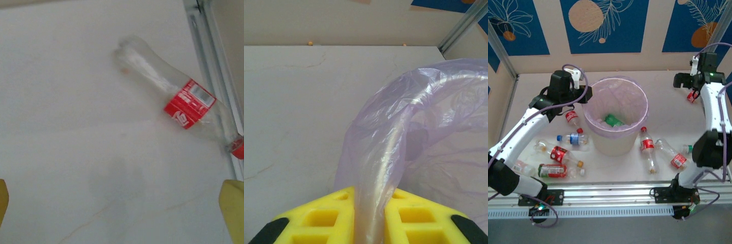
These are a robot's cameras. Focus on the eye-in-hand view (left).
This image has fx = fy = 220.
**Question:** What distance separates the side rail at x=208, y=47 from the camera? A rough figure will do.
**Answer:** 39 centimetres

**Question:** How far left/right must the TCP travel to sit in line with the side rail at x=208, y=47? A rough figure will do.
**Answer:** 17 centimetres right

